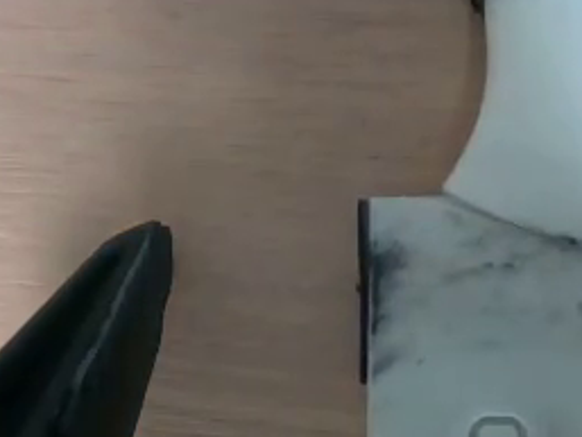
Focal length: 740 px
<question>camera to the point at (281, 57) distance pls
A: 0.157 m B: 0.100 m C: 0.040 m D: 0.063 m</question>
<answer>A</answer>
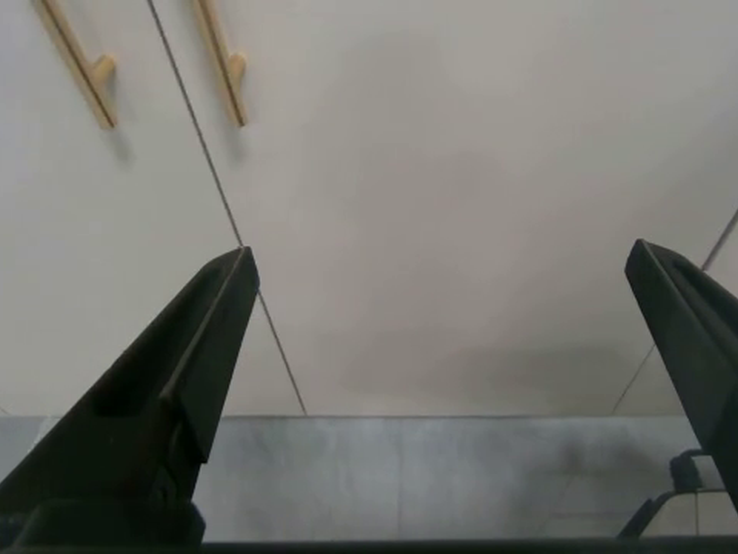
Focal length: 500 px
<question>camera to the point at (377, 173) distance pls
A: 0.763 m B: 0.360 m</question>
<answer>B</answer>
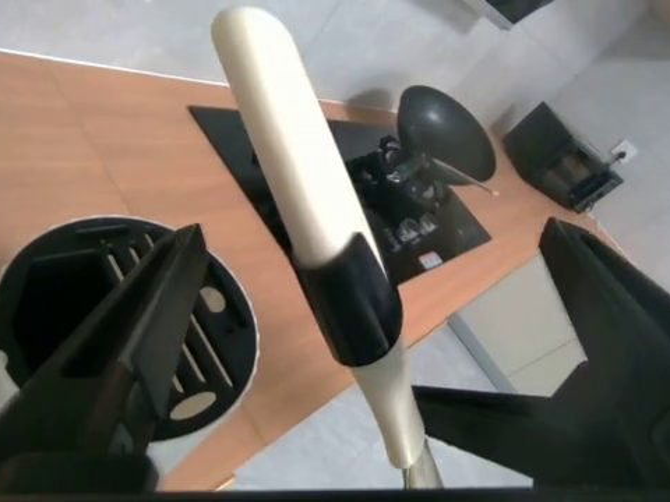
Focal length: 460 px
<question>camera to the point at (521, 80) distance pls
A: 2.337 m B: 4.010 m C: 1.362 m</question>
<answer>C</answer>
